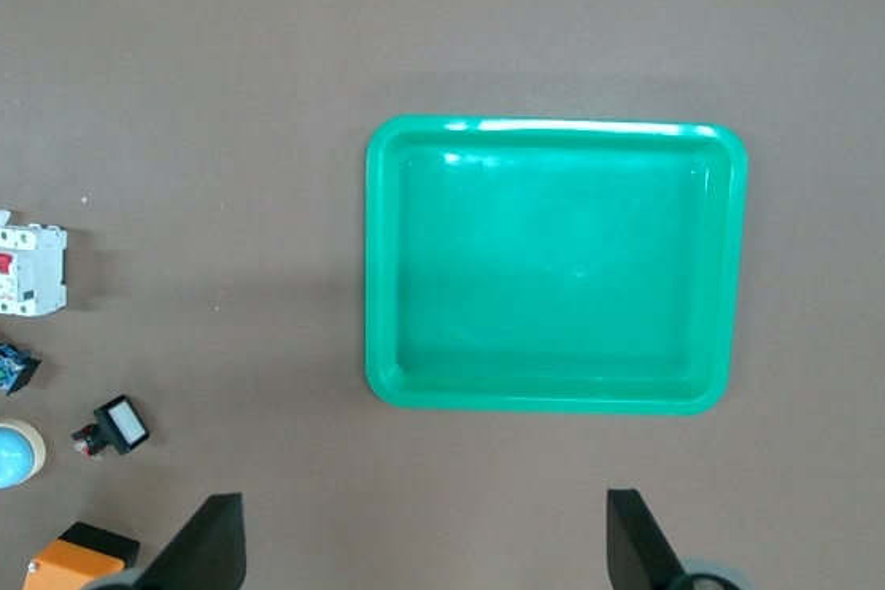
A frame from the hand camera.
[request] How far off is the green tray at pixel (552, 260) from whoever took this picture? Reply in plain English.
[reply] It's 22.5 in away.
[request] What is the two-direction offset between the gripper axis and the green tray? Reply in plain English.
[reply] About 3.7 in to the right and 1.1 in up.
